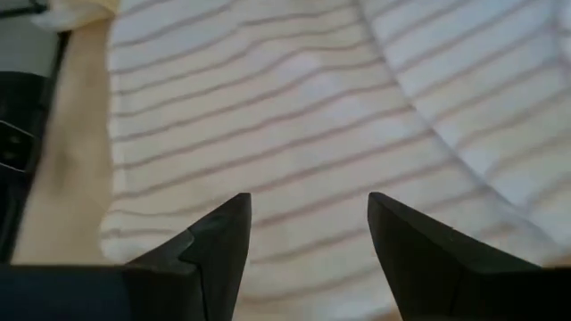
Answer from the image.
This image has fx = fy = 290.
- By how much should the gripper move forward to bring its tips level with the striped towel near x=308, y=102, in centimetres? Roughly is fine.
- 20 cm
